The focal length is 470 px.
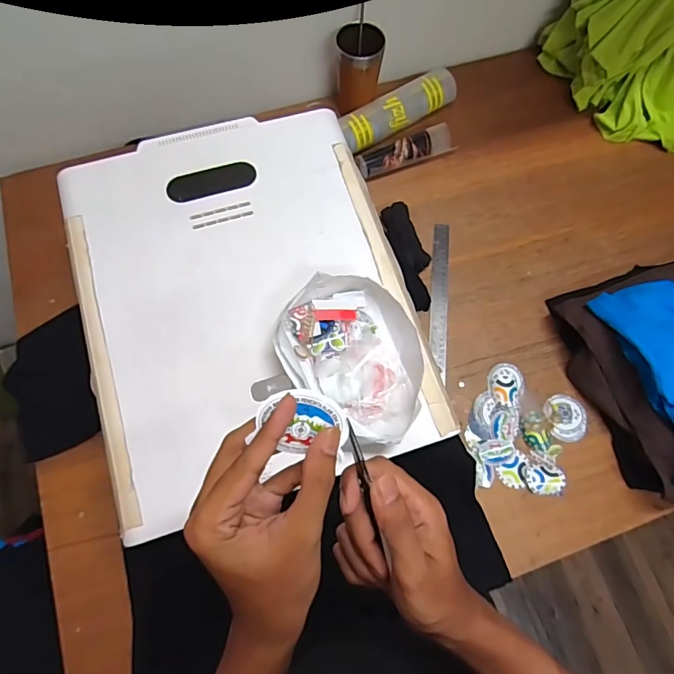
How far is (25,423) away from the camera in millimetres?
689

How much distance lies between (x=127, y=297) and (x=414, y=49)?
3.563ft

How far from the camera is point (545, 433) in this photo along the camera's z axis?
0.716 metres

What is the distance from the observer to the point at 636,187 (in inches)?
33.55

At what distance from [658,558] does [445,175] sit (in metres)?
1.365

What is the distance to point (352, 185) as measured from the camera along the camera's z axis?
649 mm

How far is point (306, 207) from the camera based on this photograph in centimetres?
63.5

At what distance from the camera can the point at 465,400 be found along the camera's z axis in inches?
29.22

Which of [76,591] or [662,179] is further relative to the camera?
[662,179]

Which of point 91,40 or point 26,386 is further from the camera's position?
point 91,40

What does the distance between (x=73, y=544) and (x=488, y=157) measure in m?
0.918

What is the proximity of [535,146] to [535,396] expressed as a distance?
48.8cm

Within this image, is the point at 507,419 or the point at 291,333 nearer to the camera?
the point at 291,333

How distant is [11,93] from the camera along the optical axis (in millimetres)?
1007

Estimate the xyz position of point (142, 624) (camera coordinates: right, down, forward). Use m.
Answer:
(-0.248, 0.366, 0.596)

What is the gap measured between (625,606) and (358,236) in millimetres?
1453

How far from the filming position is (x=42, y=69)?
1023 mm

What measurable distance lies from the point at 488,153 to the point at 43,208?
814 mm

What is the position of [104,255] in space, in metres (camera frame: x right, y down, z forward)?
(-0.298, -0.105, 0.601)

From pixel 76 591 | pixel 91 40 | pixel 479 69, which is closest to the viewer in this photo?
pixel 76 591

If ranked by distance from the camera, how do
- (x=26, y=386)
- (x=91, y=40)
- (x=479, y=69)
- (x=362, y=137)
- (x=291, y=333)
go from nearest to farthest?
(x=291, y=333) < (x=26, y=386) < (x=362, y=137) < (x=479, y=69) < (x=91, y=40)

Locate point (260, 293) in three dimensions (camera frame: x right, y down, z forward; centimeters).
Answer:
(-9.8, -5.5, 60.0)

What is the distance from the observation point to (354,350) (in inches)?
22.19
